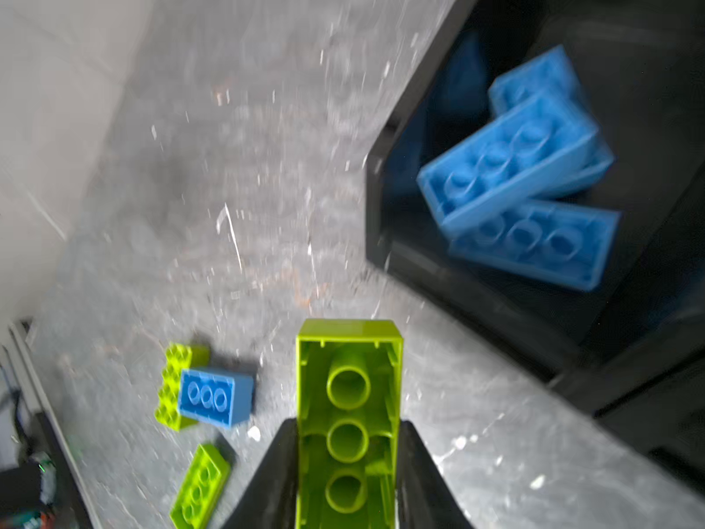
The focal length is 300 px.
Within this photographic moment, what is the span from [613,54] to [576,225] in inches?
3.86

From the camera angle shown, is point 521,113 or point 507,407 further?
point 507,407

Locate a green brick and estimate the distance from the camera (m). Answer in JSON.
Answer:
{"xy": [348, 412], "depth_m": 0.086}

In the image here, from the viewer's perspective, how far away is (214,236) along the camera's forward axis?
0.965 feet

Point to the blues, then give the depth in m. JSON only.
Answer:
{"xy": [514, 164], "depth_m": 0.133}

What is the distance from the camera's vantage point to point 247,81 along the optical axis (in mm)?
311

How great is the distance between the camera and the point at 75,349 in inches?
15.46

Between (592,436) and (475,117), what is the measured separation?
6.37 inches

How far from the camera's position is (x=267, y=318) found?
0.245 metres

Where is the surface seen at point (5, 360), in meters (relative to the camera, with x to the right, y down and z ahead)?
(-0.611, 0.158, 0.507)

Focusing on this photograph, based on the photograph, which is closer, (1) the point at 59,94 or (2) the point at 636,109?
(2) the point at 636,109

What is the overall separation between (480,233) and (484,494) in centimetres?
12.8

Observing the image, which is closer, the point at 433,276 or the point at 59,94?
the point at 433,276

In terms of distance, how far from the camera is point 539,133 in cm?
12.9

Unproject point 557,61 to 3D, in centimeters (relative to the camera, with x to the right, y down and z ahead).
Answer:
(10.2, -9.5, 14.9)

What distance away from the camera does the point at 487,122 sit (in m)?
0.182

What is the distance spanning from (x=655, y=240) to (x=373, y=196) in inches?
5.22

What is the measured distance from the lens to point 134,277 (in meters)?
0.353

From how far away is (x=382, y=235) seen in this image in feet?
0.504
